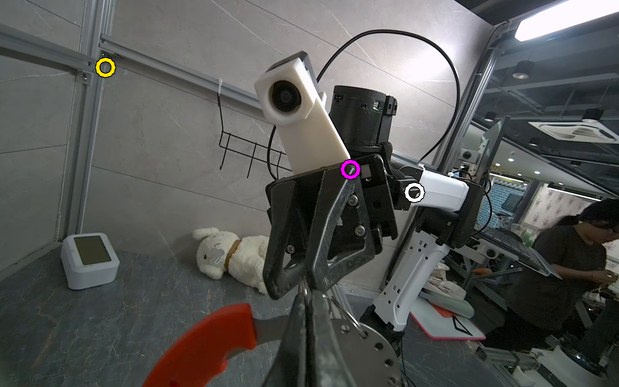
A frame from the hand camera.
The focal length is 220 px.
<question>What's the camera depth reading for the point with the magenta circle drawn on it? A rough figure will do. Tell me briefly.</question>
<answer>Close to 14 centimeters.</answer>
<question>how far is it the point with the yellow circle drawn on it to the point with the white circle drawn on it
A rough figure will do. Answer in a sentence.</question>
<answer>My estimate is 74 centimeters.</answer>
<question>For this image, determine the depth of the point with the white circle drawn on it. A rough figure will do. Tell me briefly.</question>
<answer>Looks like 26 centimeters.</answer>
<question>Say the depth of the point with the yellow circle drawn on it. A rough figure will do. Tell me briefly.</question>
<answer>Estimated at 53 centimeters.</answer>
